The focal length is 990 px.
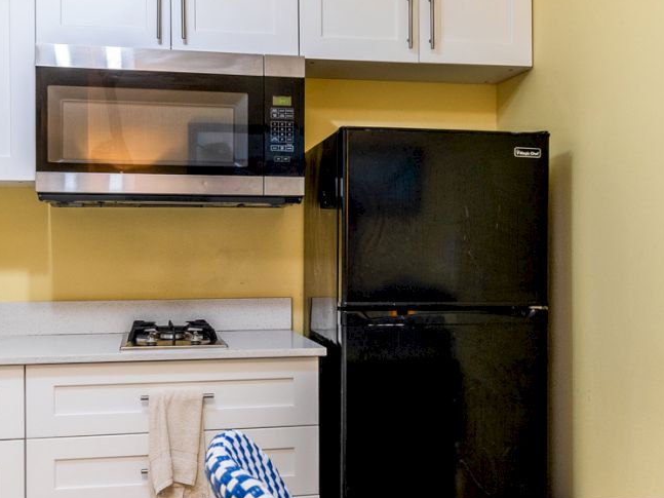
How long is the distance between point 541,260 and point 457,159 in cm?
34

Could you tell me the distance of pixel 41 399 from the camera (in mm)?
2422

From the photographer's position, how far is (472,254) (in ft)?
8.24

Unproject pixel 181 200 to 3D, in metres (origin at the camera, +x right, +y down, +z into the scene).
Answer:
(-0.40, -0.13, 2.66)

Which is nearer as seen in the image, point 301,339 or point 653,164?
point 653,164

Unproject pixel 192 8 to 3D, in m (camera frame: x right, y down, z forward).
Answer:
(-0.38, -0.65, 2.70)

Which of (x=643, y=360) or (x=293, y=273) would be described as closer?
(x=643, y=360)

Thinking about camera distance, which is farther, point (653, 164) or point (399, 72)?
point (399, 72)

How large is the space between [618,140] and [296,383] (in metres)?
1.01

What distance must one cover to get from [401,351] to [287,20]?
38.4 inches

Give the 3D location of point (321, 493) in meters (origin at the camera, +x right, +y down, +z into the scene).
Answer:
(-0.03, 0.65, 2.65)

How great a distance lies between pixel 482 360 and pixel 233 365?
64cm

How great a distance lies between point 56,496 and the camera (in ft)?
8.02

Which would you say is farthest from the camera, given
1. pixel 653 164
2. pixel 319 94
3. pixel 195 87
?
pixel 319 94

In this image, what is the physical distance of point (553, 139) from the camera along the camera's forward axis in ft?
9.12

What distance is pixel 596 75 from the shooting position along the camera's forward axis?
8.13 feet

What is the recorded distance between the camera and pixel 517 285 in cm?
254

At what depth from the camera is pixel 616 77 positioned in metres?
2.37

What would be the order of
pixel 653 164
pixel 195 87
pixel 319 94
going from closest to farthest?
pixel 653 164 → pixel 195 87 → pixel 319 94

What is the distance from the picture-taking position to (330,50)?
2784mm

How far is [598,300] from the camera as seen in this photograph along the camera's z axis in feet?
8.15

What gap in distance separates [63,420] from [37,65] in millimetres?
894

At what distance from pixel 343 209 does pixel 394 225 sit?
135 millimetres
